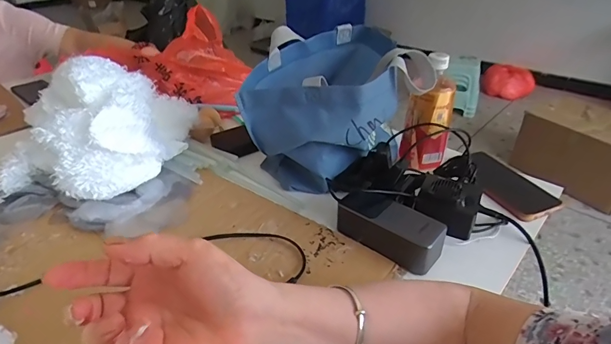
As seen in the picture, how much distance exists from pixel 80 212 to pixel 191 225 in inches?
6.77

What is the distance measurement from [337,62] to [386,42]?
103mm

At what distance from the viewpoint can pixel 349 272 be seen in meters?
0.459

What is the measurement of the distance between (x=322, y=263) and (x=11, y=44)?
3.463ft

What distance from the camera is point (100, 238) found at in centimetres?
51.6

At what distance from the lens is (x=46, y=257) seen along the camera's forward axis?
1.584 ft

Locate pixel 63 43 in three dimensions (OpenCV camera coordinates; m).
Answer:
(-0.612, -0.325, 0.974)

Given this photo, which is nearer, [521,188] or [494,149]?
[521,188]

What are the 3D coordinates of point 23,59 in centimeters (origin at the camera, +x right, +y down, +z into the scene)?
(-76.6, -30.6, 104.5)

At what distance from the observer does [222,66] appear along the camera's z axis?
0.866 m

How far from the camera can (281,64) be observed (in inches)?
22.46

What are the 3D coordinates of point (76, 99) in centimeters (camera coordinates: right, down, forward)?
(-35.5, -11.2, 59.7)

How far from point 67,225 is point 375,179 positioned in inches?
17.35

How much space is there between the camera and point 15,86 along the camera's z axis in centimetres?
105.0

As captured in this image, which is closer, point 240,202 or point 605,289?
point 240,202

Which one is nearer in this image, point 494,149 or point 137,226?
point 137,226

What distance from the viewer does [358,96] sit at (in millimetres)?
471

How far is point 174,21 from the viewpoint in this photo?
0.966 meters

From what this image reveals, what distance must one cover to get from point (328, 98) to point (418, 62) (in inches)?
6.12

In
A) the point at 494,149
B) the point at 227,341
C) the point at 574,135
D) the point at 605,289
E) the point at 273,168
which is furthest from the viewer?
the point at 494,149

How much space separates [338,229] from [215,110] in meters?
0.423

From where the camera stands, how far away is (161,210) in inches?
22.17

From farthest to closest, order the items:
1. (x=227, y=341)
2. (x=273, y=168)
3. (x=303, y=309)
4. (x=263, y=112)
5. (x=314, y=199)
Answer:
(x=273, y=168), (x=314, y=199), (x=263, y=112), (x=303, y=309), (x=227, y=341)
